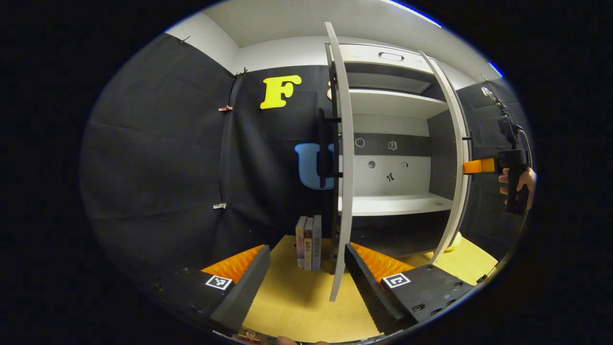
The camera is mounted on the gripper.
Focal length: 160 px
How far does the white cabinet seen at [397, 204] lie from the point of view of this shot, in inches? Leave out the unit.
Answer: 19.1
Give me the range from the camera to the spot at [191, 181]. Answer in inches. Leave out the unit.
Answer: 25.1
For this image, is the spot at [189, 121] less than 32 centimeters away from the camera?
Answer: Nope
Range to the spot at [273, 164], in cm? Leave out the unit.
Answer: 92.3
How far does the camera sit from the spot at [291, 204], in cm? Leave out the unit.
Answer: 92.4
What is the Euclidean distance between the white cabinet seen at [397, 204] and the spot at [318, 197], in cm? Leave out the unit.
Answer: 48.8
